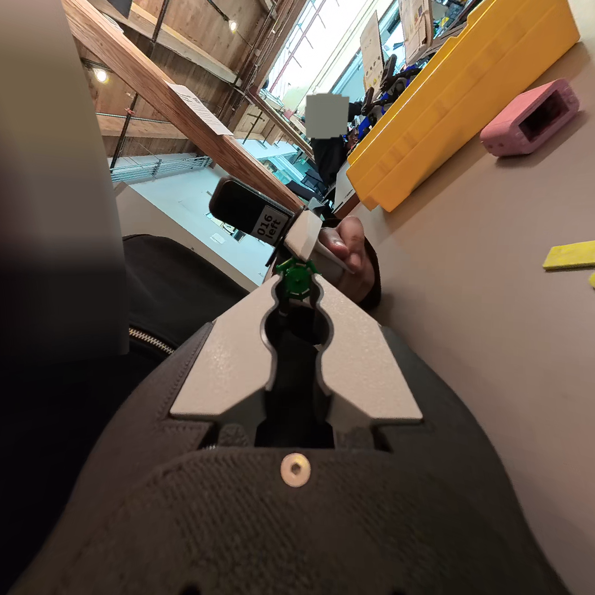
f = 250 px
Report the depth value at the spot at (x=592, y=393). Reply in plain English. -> That's 10.0 centimeters.
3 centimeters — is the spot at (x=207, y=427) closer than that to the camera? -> No
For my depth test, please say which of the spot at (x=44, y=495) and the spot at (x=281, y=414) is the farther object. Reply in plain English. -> the spot at (x=281, y=414)
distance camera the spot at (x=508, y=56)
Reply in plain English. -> The camera is 29.6 centimeters from the spot at (x=508, y=56).
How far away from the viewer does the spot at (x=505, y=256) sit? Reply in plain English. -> It's roughly 17.7 centimeters from the lens.
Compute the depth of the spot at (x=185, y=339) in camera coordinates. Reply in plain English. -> Its depth is about 25.4 centimeters.
